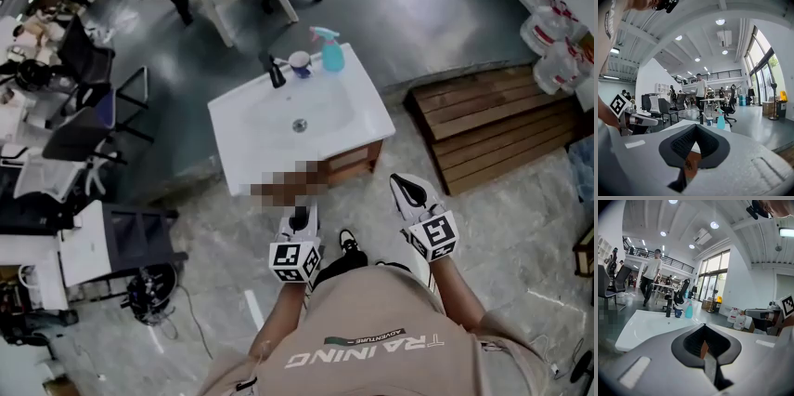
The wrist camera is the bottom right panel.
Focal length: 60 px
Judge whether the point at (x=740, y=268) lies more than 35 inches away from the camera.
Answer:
yes
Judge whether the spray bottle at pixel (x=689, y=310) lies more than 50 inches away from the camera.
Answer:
no
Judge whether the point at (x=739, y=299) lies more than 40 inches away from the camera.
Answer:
yes
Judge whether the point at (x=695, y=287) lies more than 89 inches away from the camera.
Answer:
yes
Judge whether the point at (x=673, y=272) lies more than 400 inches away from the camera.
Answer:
no
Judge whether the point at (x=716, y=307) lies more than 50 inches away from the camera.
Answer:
yes
